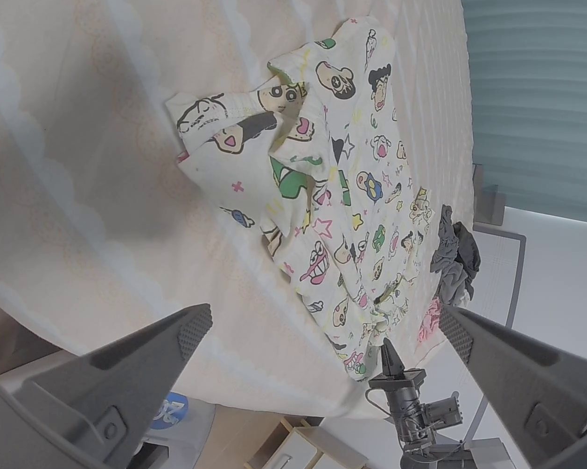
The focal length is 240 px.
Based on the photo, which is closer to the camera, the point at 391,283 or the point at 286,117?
the point at 286,117

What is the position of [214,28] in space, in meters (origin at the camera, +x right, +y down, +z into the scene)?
(-0.061, -0.141, 0.129)

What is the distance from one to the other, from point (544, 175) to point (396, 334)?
1687 millimetres

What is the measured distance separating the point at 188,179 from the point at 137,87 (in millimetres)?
67

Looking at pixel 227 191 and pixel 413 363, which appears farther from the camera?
pixel 413 363

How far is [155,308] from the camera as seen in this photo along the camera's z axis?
0.165 meters

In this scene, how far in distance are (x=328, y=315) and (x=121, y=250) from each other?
240mm

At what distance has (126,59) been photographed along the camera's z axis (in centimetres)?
10.4

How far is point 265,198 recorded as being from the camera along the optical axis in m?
0.173

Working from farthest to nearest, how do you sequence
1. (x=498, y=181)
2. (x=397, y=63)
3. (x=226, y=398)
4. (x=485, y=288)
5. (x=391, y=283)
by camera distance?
1. (x=498, y=181)
2. (x=485, y=288)
3. (x=391, y=283)
4. (x=397, y=63)
5. (x=226, y=398)

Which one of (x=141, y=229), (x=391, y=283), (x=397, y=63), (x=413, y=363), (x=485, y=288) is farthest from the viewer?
(x=485, y=288)

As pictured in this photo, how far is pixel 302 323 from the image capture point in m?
0.294

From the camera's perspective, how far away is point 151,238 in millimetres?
150

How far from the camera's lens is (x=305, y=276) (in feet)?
0.783

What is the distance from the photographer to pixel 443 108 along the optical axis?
0.543m

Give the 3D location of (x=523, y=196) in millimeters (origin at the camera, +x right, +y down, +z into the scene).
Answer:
(1820, -228, 1394)

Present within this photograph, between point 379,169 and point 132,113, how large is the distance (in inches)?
12.24

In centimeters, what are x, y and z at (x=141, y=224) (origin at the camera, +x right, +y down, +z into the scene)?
(-9.7, -0.4, 14.3)

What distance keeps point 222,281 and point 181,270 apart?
3.8 centimetres

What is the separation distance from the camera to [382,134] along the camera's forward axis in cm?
31.1

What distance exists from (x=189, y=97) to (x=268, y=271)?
0.160 meters

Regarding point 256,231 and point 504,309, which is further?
point 504,309

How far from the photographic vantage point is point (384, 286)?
17.92 inches
